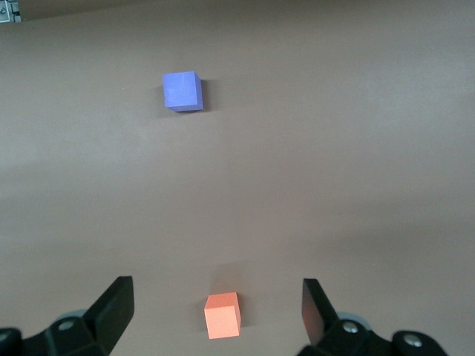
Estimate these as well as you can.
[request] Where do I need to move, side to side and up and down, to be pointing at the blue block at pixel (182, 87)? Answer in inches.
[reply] 3.5 in left, 7.2 in up
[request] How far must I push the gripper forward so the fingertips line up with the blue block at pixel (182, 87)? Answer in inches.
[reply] 14.7 in
